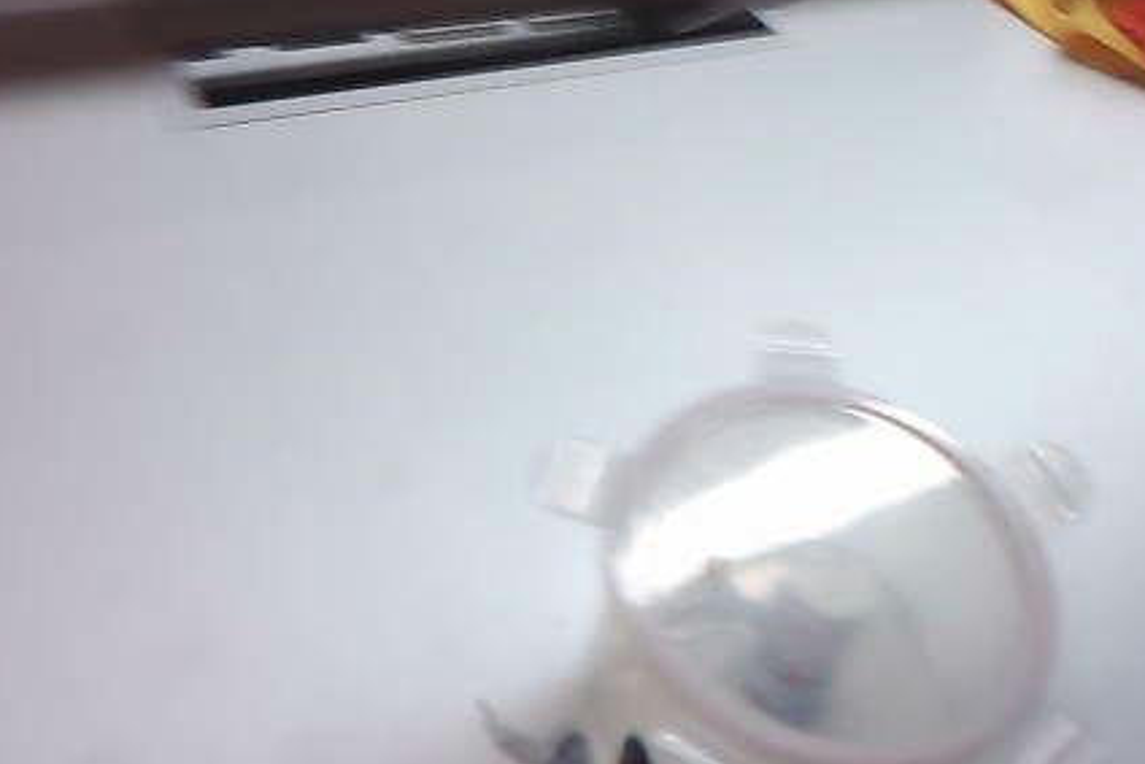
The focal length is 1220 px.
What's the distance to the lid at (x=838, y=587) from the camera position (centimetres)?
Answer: about 47 centimetres
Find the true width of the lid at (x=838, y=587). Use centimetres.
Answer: about 15 centimetres
